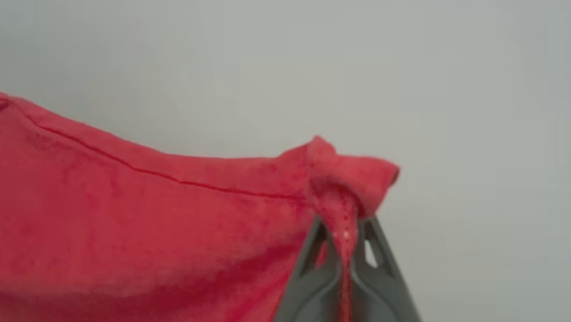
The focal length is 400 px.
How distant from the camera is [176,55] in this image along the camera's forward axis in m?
0.354

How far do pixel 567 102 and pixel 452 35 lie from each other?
11.9cm

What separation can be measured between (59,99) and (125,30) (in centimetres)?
10.6

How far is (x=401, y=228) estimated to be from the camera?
1.057 ft

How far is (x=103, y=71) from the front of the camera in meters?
0.384

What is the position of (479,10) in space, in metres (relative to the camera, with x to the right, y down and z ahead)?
(0.173, -0.136, 0.339)

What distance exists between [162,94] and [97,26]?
80 mm

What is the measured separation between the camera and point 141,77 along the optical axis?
372 millimetres

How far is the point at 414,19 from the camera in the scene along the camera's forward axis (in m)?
0.351

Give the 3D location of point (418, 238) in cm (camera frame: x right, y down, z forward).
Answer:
(11.3, 6.6, 32.0)

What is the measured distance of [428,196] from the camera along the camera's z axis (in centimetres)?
30.8

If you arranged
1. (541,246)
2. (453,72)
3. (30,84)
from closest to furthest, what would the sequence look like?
(541,246) < (453,72) < (30,84)

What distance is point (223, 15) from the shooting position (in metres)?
0.330

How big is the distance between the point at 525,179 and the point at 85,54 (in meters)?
0.395

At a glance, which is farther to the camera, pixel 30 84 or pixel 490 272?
pixel 30 84

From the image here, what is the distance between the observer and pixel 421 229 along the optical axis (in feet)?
1.039

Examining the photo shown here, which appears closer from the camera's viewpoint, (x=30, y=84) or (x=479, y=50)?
(x=479, y=50)
